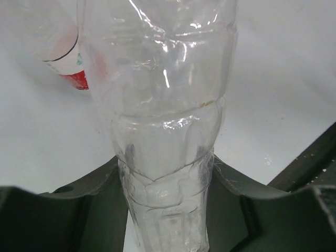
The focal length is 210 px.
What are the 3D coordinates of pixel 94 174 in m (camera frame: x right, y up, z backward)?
(-0.035, -0.022, -0.096)

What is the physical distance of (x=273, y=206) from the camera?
0.046 metres

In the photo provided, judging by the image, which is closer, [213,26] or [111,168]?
[111,168]

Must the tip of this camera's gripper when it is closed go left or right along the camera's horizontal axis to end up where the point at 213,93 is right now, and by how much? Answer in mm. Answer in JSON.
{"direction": "right", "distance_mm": 74}

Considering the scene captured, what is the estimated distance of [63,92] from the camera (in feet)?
1.211

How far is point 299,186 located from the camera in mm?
295

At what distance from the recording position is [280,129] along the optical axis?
1.047 ft

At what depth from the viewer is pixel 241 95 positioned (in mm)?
338

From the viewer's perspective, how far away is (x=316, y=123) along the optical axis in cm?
31.7

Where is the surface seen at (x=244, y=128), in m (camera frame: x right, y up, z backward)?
(0.118, -0.002, -0.325)

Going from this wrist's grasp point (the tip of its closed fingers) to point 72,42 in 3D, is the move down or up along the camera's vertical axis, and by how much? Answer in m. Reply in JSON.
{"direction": "up", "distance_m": 0.118}

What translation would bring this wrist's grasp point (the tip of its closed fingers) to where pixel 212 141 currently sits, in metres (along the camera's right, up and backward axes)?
(0.068, -0.004, -0.171)

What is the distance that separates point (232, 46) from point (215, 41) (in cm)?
3.9

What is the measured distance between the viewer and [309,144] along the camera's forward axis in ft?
1.018

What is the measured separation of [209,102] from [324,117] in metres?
0.181

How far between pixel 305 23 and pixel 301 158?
23.8 centimetres

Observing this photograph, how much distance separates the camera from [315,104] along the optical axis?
1.061 ft

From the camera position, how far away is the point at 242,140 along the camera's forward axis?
0.321 meters

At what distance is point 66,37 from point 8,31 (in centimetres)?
29.3

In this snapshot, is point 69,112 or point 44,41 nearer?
point 44,41

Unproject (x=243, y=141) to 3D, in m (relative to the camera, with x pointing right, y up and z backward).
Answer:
(0.115, -0.022, -0.320)

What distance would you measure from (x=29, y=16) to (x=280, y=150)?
35.3 centimetres

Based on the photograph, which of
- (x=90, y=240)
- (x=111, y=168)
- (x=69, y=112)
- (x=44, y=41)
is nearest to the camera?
(x=90, y=240)

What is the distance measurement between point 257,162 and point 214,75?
154 mm

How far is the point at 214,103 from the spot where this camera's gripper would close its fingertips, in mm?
205

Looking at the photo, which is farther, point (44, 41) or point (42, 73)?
point (42, 73)

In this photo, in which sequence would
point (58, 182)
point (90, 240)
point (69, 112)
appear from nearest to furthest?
point (90, 240) → point (58, 182) → point (69, 112)
